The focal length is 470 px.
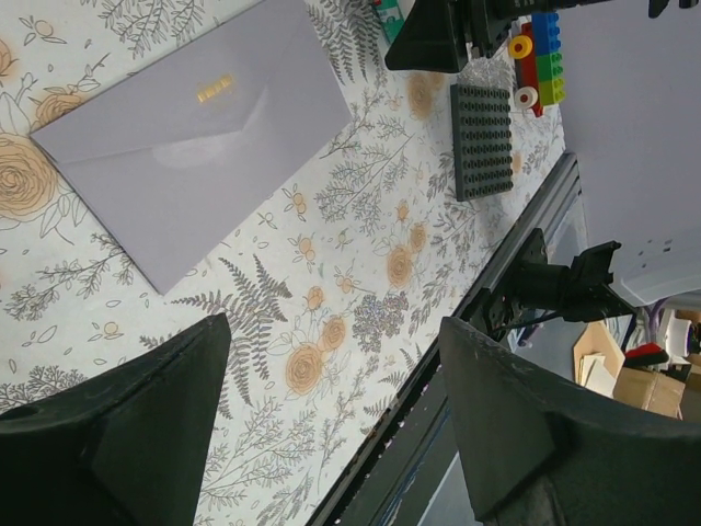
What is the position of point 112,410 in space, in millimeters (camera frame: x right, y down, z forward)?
(-38, 24, 74)

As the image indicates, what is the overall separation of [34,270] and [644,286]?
0.56m

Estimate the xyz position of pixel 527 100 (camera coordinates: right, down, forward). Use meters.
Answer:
(0.237, -0.218, 0.637)

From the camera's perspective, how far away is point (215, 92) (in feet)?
1.00

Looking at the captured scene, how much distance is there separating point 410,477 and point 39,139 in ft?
1.48

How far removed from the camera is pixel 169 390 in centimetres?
9.5

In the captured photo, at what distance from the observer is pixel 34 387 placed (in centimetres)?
23.6

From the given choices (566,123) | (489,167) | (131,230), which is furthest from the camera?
(566,123)

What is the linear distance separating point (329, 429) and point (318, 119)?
0.26m

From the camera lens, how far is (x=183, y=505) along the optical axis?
0.344 ft

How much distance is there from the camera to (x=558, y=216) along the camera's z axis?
2.586 ft

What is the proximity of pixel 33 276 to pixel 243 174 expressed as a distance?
144 mm

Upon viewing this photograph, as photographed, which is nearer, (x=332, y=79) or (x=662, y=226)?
(x=332, y=79)

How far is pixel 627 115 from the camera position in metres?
0.75

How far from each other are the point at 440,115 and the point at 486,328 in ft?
0.90

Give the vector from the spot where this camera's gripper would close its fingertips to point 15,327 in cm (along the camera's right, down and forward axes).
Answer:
(-16.2, 1.2, 8.0)

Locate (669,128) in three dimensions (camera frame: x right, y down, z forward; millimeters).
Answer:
(491, -206, 732)

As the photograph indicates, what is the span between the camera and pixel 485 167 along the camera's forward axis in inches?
22.46

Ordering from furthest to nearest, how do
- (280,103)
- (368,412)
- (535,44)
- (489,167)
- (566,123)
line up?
(566,123)
(535,44)
(489,167)
(368,412)
(280,103)

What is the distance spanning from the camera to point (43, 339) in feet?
0.78

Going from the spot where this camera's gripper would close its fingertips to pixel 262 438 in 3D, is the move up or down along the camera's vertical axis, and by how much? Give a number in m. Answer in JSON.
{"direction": "down", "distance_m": 0.112}

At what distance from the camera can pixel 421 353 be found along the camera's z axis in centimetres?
50.7

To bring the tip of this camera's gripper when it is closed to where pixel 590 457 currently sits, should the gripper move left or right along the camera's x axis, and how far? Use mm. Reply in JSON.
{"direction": "right", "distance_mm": 37}

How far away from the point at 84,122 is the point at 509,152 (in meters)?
0.52

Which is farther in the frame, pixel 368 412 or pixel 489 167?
pixel 489 167

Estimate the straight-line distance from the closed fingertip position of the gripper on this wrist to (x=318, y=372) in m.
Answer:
0.25
